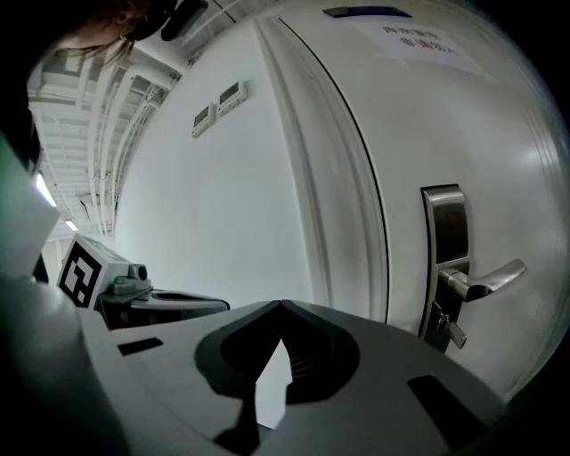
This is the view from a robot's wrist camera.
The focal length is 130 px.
Between point (349,216) and point (298,218), how far is it? (Unit: inches)
2.9 in
Checking: how far is point (295,211) from my camera right now? (Unit: inches)
8.0 in
In this picture, how far from the camera is point (288,189)? (Unit: inches)
8.1 in
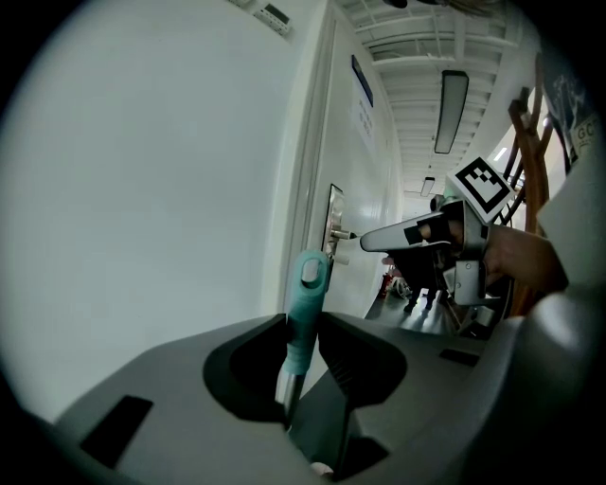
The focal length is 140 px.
Between point (236,147) and point (279,307), how far is it? (Unit: inches)
10.8 in
Checking: how far is point (385,124) from my camera right now? (Unit: inches)
33.4 in
In this picture, how far from the camera is point (306,191)? (Unit: inches)
10.4 in
